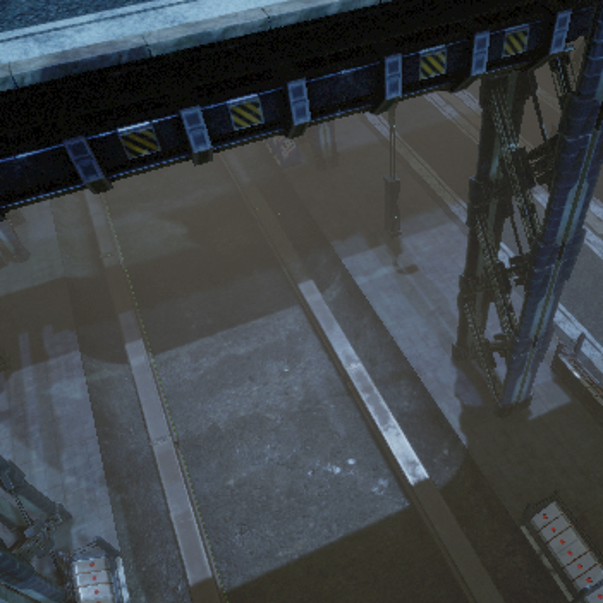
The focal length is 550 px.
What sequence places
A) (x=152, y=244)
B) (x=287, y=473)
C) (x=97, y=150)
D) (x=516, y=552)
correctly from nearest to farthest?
(x=97, y=150) < (x=516, y=552) < (x=287, y=473) < (x=152, y=244)

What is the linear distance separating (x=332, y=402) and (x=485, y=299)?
624 centimetres

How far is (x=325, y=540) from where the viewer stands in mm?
15167

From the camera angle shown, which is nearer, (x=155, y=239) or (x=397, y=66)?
(x=397, y=66)

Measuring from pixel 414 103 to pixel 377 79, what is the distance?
2372cm

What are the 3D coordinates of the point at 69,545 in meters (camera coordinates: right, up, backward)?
(-6.30, -6.78, -15.28)

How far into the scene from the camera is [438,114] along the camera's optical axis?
28949mm

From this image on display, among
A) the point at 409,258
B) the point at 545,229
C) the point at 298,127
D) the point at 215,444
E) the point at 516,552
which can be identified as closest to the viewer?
the point at 298,127

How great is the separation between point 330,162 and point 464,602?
768 inches

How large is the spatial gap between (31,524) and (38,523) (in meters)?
0.22

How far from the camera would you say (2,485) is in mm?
13974

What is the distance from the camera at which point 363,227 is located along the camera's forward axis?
23360mm

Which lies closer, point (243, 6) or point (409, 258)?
point (243, 6)

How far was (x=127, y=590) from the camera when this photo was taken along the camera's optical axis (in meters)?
14.1

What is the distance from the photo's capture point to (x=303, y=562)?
14814 millimetres

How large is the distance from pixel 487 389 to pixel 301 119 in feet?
39.2

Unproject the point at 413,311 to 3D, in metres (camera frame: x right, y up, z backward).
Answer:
(4.09, -0.44, -19.62)

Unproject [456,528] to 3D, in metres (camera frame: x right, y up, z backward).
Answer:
(4.29, -6.29, -14.04)

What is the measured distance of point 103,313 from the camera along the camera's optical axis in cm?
2315

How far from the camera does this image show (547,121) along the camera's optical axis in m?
27.3

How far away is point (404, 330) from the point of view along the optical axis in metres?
19.0

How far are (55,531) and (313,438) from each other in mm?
7756

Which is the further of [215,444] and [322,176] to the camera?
[322,176]
